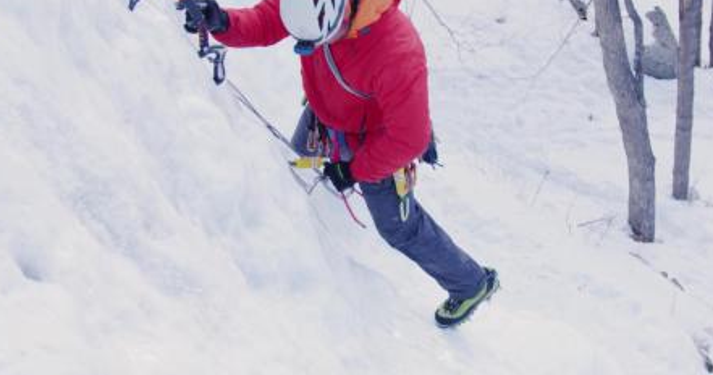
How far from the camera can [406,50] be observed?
3864 mm

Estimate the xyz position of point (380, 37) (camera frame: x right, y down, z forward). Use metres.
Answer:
(0.10, -0.61, 3.90)

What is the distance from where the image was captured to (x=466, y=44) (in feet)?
46.2

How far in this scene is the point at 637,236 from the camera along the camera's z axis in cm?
990

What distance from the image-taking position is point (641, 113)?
356 inches

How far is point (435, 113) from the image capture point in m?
12.2

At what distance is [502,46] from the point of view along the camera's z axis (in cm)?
1421

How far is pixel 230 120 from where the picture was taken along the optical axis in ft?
13.4

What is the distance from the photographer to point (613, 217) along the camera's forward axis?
10.2 m

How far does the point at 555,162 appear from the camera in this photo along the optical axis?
480 inches

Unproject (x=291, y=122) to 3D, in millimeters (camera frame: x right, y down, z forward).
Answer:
(-423, -438, 6438)

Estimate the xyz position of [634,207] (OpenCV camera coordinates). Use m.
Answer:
(2.91, 0.21, 9.79)
